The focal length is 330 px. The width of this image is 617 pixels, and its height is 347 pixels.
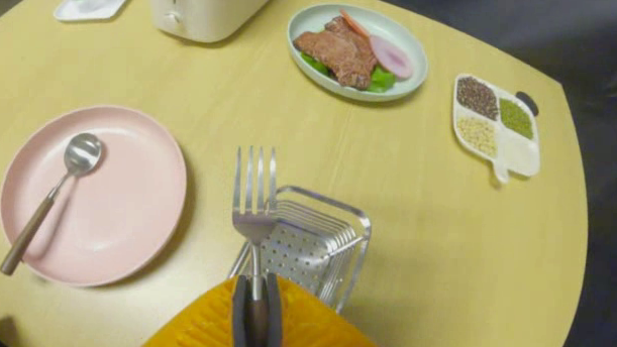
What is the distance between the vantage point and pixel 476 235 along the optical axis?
0.337 meters

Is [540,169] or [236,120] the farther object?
[540,169]

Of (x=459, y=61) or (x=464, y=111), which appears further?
(x=459, y=61)

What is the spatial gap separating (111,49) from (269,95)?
0.248m

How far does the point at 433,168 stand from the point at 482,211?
3.33 inches

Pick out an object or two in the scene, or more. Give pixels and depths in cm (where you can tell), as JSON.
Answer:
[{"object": "plate", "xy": [114, 218], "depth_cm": 27.9}, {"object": "wire holder", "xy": [316, 248]}]

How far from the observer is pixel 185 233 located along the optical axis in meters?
0.291

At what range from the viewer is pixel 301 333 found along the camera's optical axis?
0.322 feet

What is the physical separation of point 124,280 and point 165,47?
0.344 meters

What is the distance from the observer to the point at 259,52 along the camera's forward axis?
1.354ft

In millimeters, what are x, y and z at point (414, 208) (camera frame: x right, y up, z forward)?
(114, -44, 342)

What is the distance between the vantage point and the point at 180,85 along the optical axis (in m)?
0.368

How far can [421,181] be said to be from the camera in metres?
0.359

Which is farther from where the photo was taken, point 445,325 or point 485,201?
point 485,201

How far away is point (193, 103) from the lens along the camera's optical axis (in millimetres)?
359

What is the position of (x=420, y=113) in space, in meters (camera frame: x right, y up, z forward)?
(0.147, 0.086, 0.406)

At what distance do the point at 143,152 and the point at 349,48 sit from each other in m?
0.279

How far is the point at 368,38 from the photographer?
16.37 inches
